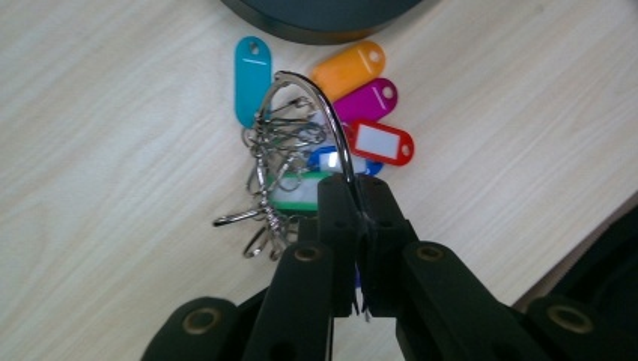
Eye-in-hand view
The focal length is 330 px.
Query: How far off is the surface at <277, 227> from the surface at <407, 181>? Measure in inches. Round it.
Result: ~3 inches
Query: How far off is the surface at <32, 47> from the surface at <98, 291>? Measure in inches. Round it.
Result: ~5 inches
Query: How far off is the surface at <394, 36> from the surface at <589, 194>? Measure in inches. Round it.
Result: ~7 inches
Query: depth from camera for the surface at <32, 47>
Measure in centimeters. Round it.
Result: ~16 centimeters
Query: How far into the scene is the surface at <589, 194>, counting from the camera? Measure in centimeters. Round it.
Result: ~23 centimeters
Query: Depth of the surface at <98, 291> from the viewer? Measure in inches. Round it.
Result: ~7 inches
